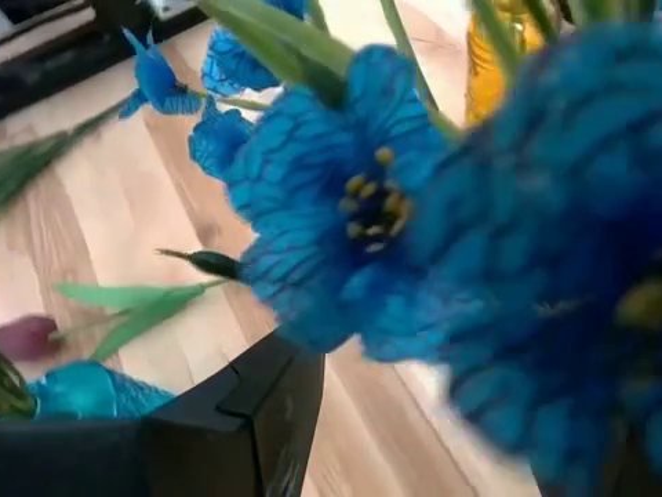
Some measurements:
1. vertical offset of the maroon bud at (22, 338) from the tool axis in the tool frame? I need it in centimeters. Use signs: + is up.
-11.8
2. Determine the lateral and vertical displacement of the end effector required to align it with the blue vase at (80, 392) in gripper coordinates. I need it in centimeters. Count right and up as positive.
-15.7, -9.0
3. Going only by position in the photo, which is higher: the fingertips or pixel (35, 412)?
The fingertips
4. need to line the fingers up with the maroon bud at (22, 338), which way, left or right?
left
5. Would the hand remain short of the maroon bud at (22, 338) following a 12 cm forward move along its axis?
Yep
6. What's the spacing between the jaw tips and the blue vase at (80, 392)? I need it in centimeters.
20.1
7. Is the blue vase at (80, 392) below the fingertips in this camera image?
Yep
